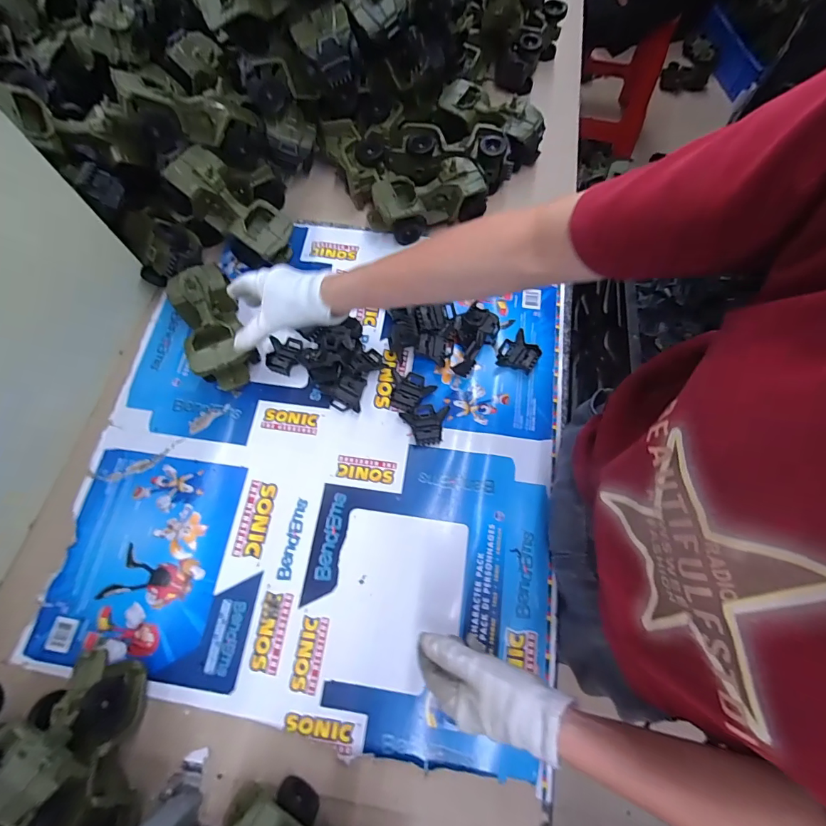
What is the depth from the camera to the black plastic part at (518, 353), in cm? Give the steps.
Edge pixels: (495, 362), (524, 334)
Real size parallel to the image plane: about 5.8 cm
Apparent size = sqrt((524 - 495)^2 + (362 - 334)^2) = 40 px
Focal length: about 420 px
Depth = focal length * real size / apparent size = 420 * 5.8 / 40 = 60.9 cm
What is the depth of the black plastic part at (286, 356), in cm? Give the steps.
Edge pixels: (288, 337), (288, 376)
Real size parallel to the image plane: about 5.7 cm
Apparent size = 376 - 337 = 39 px
Depth = focal length * real size / apparent size = 420 * 5.7 / 39 = 61.4 cm
